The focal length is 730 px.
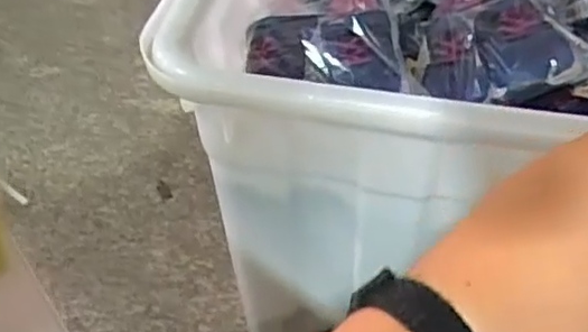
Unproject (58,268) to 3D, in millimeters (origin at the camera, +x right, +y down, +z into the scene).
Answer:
(-433, 189, 1321)

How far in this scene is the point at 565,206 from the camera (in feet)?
1.013

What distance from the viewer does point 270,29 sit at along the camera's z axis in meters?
0.906

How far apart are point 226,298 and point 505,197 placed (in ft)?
3.276

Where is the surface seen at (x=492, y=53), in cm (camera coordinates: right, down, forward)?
(22.0, -12.6, 83.0)

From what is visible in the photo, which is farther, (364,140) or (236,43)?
(236,43)

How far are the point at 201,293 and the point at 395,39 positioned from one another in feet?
1.910

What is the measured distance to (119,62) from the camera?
1.680 metres

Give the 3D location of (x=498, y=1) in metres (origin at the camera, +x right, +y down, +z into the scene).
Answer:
(0.247, -0.199, 0.901)

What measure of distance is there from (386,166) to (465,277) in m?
0.417

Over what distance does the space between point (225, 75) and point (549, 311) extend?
426 mm

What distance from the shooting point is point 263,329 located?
100.8 centimetres

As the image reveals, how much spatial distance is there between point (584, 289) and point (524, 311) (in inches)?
1.05

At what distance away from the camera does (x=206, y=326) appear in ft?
4.022

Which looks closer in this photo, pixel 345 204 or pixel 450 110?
pixel 450 110

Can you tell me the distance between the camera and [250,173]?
2.565 ft

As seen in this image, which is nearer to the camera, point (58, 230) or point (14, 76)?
point (58, 230)

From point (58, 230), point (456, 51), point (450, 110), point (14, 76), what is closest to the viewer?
point (450, 110)

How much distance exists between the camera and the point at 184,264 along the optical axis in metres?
1.328

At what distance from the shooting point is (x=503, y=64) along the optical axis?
0.825 meters

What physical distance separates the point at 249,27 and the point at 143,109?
74.9 centimetres

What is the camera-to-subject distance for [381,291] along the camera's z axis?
0.958 ft

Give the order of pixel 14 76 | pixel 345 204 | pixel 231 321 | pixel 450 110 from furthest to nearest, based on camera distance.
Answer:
pixel 14 76 → pixel 231 321 → pixel 345 204 → pixel 450 110
